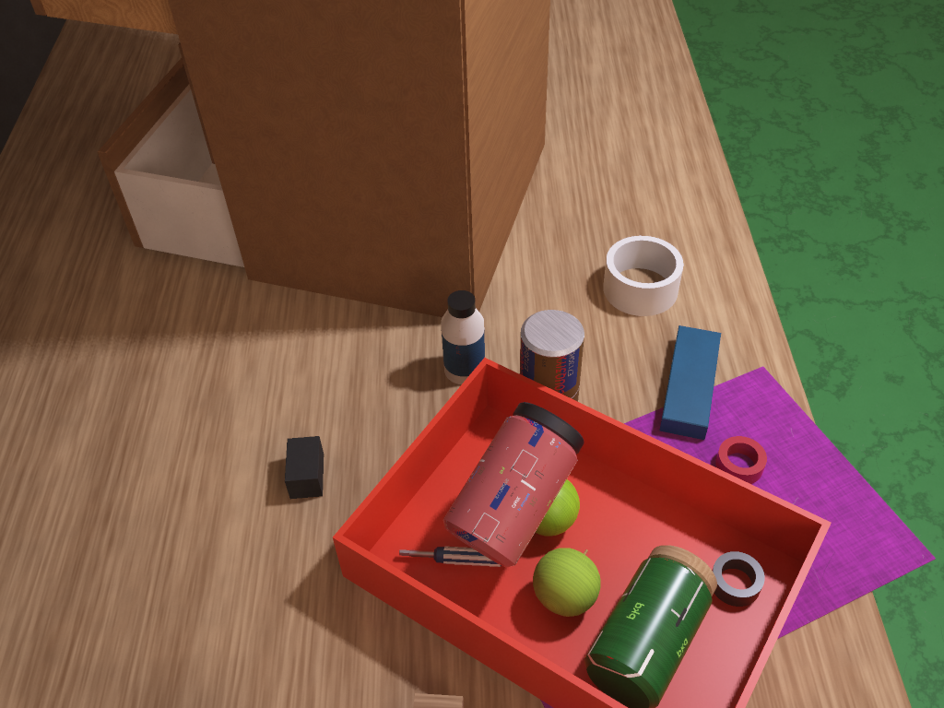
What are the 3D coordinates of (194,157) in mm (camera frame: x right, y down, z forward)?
(-385, -274, 1304)

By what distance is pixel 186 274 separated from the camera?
121.6 cm

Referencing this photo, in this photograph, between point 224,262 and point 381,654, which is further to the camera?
point 224,262

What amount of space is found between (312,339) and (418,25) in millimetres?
420

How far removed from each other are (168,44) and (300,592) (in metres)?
1.07

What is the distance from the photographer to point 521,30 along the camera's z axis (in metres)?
1.08

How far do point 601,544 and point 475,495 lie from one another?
17.0cm

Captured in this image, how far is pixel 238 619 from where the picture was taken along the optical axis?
2.947 feet

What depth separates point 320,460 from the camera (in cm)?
99.0

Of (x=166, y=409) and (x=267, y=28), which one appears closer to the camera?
(x=267, y=28)

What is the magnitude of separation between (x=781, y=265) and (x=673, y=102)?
0.83m

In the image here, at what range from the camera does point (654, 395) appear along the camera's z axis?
3.492 feet

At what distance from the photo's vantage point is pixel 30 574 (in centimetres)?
93.6

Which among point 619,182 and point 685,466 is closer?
point 685,466

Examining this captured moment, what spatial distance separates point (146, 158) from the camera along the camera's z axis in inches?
46.91

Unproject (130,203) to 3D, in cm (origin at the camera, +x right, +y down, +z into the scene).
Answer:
(-43.0, -19.0, 118.1)

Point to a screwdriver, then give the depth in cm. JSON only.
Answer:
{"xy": [453, 556], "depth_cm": 91.5}

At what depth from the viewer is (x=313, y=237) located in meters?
1.11
